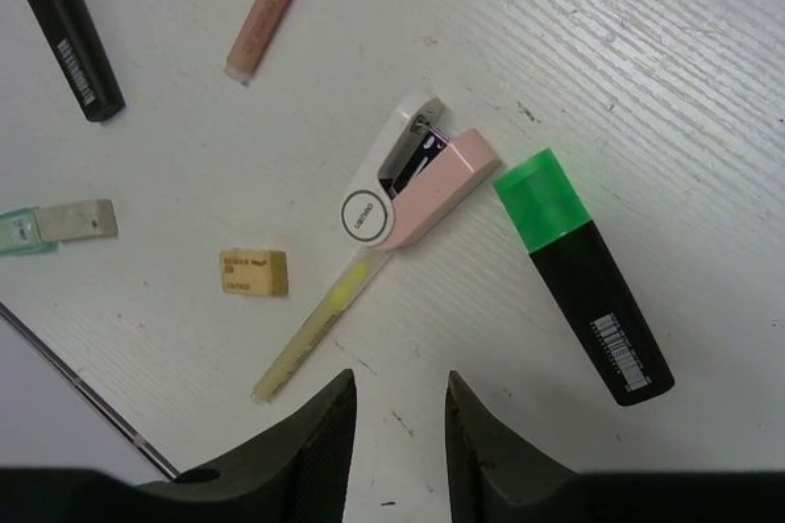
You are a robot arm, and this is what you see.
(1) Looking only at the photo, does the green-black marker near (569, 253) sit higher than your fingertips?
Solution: yes
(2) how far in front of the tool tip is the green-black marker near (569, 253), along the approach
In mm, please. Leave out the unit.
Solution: 64
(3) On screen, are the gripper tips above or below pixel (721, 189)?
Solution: below
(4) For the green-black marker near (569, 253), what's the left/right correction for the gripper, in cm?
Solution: 6.2 to the right
